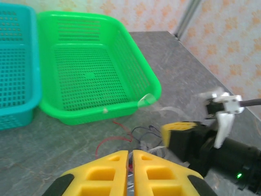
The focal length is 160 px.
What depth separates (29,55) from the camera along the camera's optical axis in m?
0.454

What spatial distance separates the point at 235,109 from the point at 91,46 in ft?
1.592

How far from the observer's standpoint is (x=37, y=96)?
26.3cm

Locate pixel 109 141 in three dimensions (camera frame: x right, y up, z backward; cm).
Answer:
(-4.2, -9.8, -36.3)

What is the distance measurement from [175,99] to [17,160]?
0.425 m

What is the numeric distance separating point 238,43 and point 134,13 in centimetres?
42.9

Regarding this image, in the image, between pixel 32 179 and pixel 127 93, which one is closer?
pixel 32 179

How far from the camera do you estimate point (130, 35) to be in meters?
0.482

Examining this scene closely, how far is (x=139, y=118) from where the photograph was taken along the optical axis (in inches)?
16.74

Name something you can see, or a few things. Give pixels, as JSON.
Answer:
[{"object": "pale cable", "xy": [165, 109]}, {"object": "red cable", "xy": [111, 138]}, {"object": "dark cable", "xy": [140, 126]}]

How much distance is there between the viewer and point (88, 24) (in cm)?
52.0

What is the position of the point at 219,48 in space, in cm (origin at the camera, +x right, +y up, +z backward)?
(39.8, 21.9, -69.9)

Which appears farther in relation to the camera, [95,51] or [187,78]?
[187,78]

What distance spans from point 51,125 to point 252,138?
22.26 inches

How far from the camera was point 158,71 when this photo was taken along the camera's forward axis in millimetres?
575

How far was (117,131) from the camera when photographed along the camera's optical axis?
1.263ft

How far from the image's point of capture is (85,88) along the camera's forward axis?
1.419ft

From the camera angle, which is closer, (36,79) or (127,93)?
(36,79)
